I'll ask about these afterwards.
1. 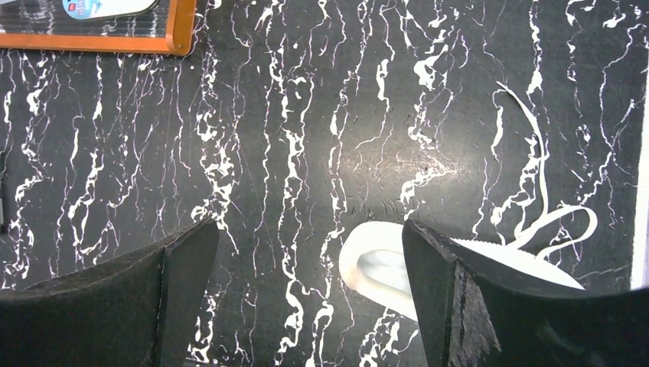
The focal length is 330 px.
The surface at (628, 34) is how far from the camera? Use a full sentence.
From the lens, the surface at (628, 34) is about 366 millimeters away.
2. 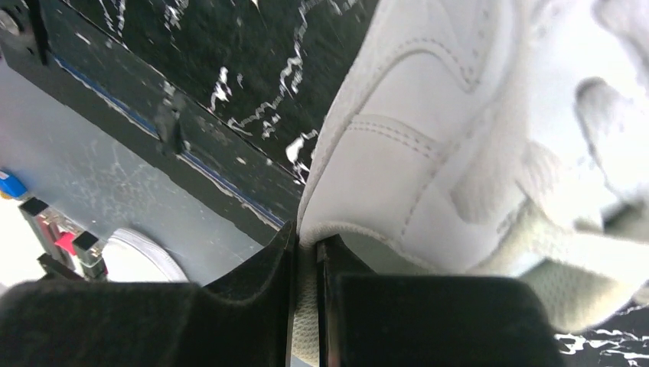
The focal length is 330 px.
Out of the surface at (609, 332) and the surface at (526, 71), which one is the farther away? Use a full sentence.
Between the surface at (609, 332) and the surface at (526, 71), the more distant from the lens is the surface at (609, 332).
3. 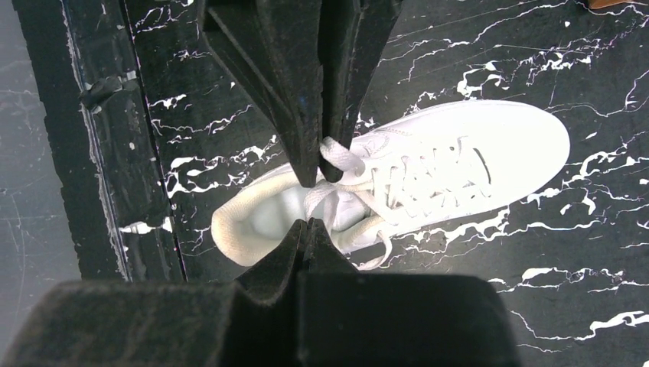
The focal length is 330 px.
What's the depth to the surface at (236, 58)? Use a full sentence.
The surface at (236, 58) appears at a camera distance of 136 millimeters.
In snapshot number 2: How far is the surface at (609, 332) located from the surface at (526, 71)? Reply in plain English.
Straight-line distance, the surface at (609, 332) to the surface at (526, 71): 206 millimeters.
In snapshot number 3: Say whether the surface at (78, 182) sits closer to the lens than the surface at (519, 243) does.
no
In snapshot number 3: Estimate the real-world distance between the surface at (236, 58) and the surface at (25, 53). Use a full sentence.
The vector from the surface at (236, 58) to the surface at (25, 53) has a length of 390 millimeters.
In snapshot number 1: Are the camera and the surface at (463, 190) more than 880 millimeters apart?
no
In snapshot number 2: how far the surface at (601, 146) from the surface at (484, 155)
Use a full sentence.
Measured point to point, the surface at (601, 146) and the surface at (484, 155) are 51 millimeters apart.
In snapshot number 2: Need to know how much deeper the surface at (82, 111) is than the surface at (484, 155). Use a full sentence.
Seen from the camera, the surface at (82, 111) lies further off than the surface at (484, 155) by about 172 millimeters.
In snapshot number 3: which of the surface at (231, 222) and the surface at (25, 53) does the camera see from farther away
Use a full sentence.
For the surface at (231, 222) versus the surface at (25, 53), the deeper object is the surface at (25, 53).
